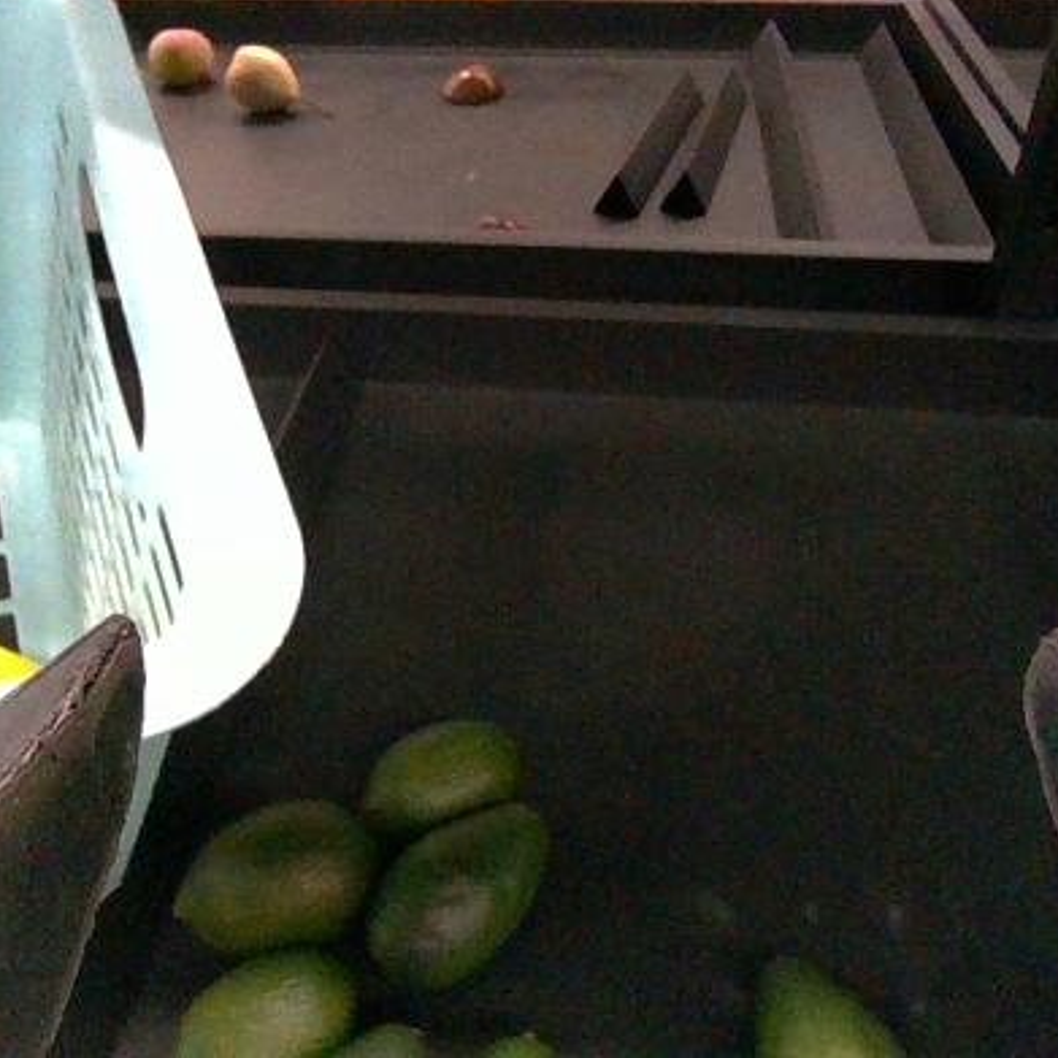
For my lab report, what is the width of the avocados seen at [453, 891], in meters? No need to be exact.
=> 0.06
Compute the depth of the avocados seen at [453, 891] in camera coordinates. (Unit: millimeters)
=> 457
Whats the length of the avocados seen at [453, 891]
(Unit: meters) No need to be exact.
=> 0.09
